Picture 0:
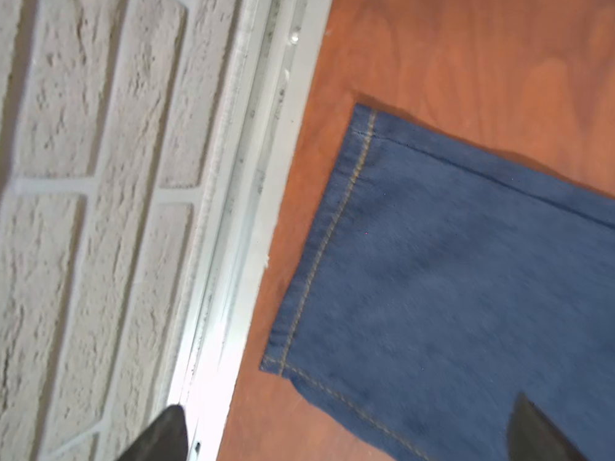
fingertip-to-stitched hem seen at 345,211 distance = 15.5 centimetres
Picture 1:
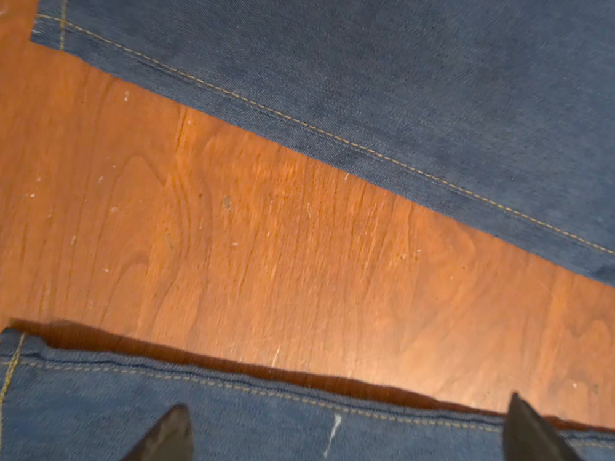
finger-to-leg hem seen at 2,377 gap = 22.5 centimetres
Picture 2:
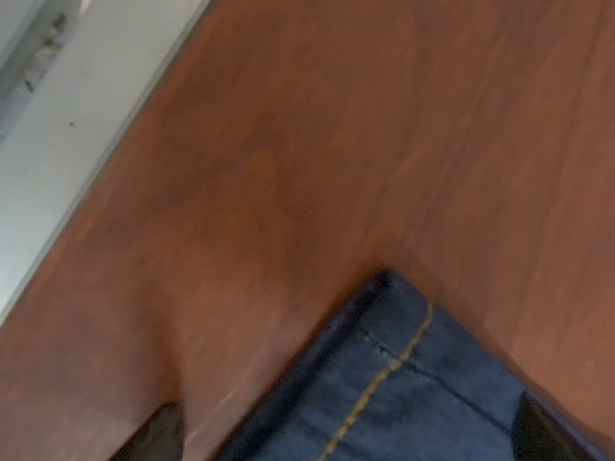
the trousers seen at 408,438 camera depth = 11.1 centimetres
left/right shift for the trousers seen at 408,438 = 1.6 centimetres right
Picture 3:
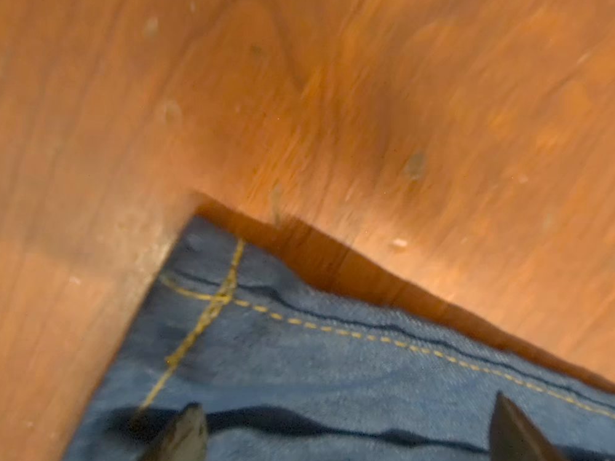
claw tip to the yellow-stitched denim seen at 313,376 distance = 2.8 centimetres
